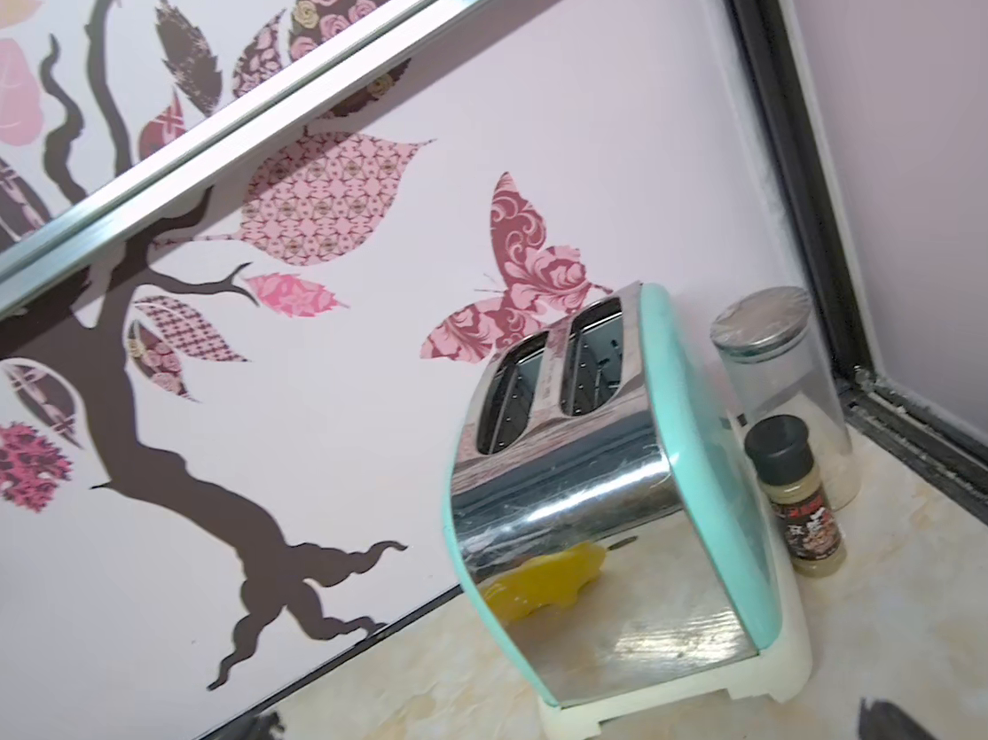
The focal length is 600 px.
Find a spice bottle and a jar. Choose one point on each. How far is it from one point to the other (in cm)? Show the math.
Spice bottle: at (780, 454), depth ≈ 37.3 cm
Jar: at (769, 343), depth ≈ 38.7 cm
Difference across the image ≈ 6.6 cm
Depth difference = 38.7 - 37.3 = 1.4 cm
Distance = √(difference across the image² + depth difference²) = √(6.6² + 1.4²) = 6.7 cm
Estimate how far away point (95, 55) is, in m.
0.423
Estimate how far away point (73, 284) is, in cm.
48.0
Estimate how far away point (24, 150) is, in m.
0.435
